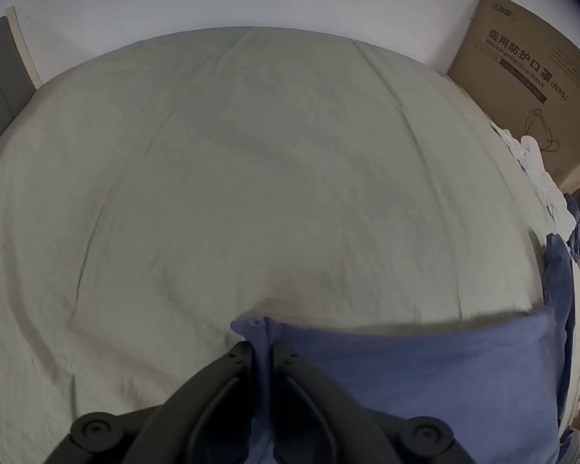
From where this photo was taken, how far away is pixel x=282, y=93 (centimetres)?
roughly 22.9 centimeters
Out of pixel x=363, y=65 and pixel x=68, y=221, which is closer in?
pixel x=68, y=221
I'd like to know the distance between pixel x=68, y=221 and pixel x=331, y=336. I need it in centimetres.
roughly 20.8 centimeters
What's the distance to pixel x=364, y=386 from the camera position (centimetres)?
roughly 11.1 centimeters
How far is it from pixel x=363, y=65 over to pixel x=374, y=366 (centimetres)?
roughly 48.1 centimeters
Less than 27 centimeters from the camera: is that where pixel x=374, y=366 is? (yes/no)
yes
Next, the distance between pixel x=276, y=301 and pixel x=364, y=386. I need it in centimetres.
roughly 7.9 centimeters
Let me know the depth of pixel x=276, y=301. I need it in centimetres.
roughly 11.9 centimeters
